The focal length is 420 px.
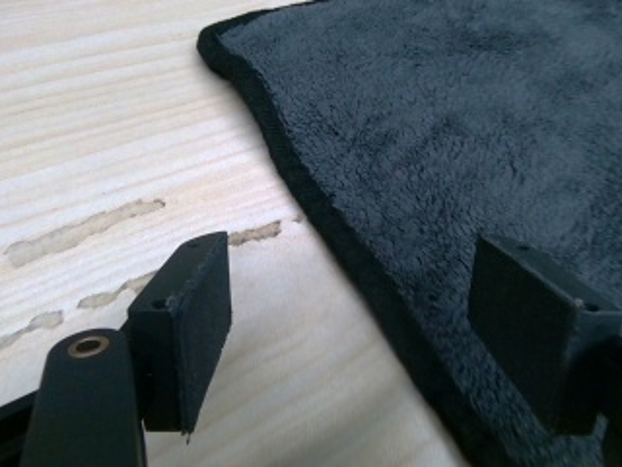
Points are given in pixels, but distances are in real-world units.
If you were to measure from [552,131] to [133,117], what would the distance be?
16.1 centimetres

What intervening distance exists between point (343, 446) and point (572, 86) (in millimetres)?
175

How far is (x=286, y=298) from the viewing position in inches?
4.89

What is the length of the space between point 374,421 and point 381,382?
10mm

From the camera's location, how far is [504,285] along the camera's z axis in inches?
3.38

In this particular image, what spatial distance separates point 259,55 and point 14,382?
0.446 feet

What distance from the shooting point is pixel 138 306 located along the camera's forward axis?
6.8cm

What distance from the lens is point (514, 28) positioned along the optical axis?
19.6cm

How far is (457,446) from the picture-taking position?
108mm

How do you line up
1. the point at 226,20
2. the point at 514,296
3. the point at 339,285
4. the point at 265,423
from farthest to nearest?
the point at 226,20 > the point at 339,285 > the point at 265,423 > the point at 514,296

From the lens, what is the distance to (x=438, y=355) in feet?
0.381

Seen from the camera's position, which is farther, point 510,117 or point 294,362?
point 510,117

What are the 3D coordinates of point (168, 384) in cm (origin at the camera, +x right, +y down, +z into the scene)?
(-2.3, 2.4, 6.8)

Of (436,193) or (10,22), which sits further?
(10,22)

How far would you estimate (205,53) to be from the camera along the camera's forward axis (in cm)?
17.0

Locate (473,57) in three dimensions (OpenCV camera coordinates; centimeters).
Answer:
(7.1, -7.7, 18.3)

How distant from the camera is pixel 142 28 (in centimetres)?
18.0

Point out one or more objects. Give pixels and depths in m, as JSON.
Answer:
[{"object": "cloth", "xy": [533, 125], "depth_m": 0.166}]
